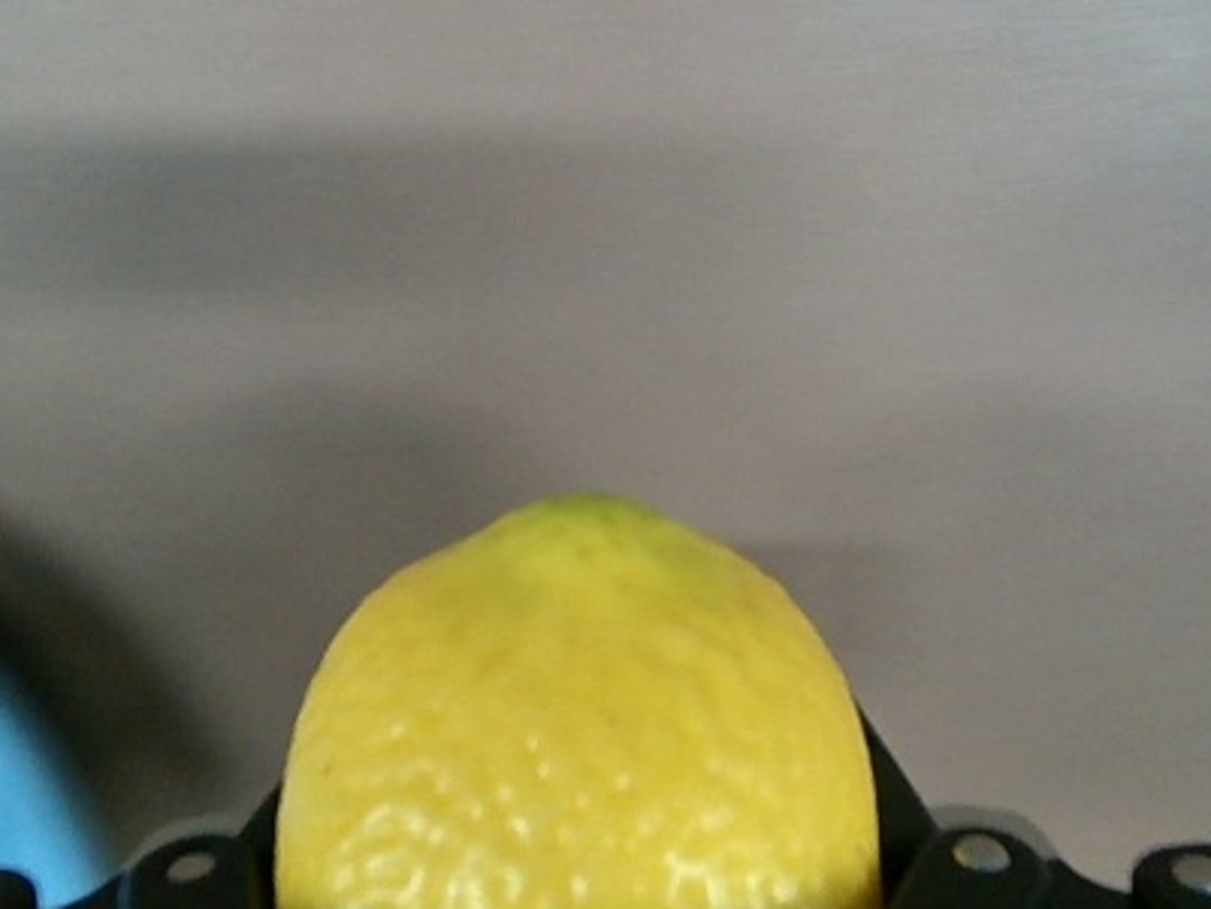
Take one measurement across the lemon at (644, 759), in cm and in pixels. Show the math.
True size ≈ 5.9 cm
Edges: (288, 759), (868, 759)
Size in pixels = 868 − 288 = 580 px
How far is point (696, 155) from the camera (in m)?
0.212
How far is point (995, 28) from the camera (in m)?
0.207
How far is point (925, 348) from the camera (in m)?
0.217
